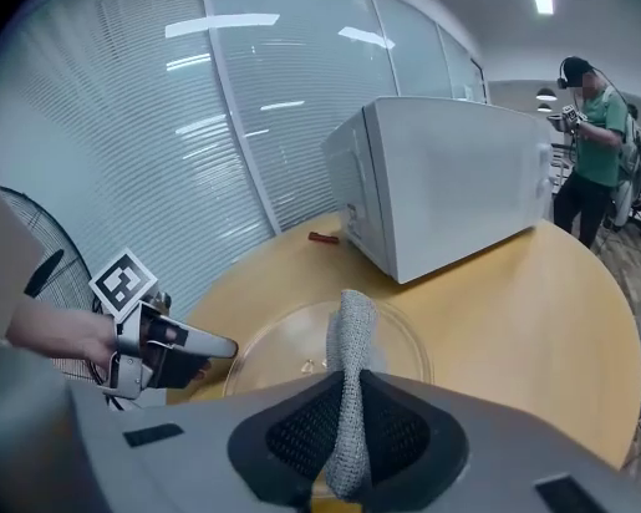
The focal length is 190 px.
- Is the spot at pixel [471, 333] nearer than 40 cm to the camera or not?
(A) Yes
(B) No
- A
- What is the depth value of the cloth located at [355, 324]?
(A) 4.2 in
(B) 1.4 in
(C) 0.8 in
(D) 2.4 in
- A
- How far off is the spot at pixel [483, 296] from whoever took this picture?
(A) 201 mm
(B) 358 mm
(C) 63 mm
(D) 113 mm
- A
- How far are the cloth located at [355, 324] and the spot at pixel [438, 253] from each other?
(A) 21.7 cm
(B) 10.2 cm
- A
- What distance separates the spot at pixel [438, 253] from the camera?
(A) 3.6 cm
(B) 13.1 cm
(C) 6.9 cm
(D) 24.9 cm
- D
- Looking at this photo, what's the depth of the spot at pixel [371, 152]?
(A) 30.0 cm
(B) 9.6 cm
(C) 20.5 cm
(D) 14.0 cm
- C
